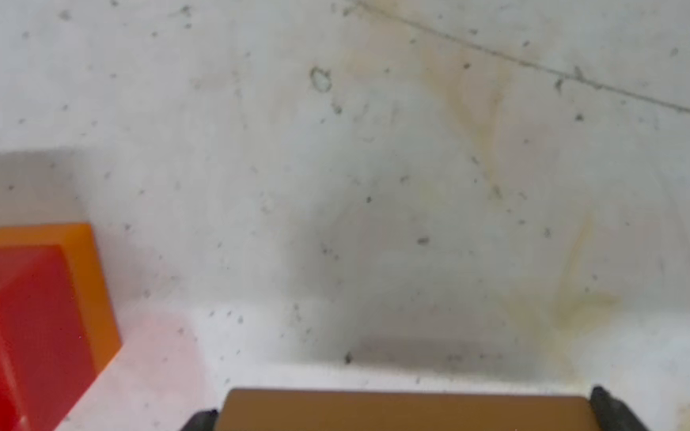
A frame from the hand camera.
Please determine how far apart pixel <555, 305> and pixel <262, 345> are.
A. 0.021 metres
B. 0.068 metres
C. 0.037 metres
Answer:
B. 0.068 metres
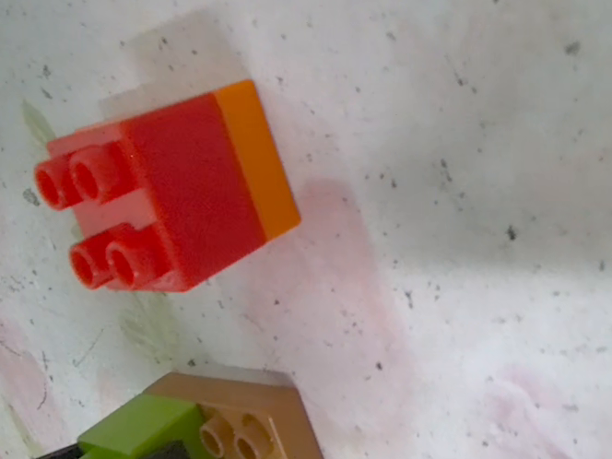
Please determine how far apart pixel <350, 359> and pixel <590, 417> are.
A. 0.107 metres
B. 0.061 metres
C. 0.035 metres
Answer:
B. 0.061 metres
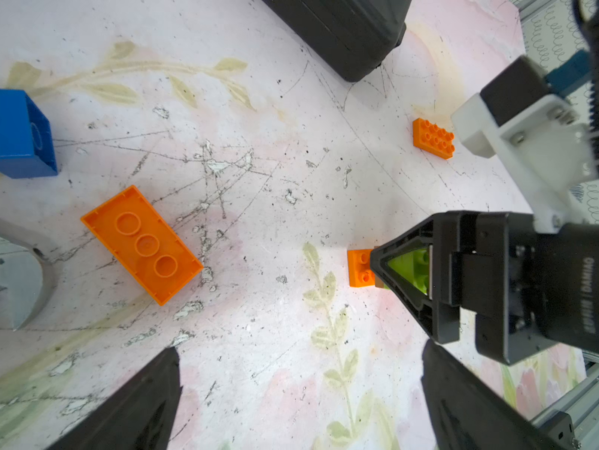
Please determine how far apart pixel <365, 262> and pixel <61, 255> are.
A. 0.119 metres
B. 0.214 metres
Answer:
B. 0.214 metres
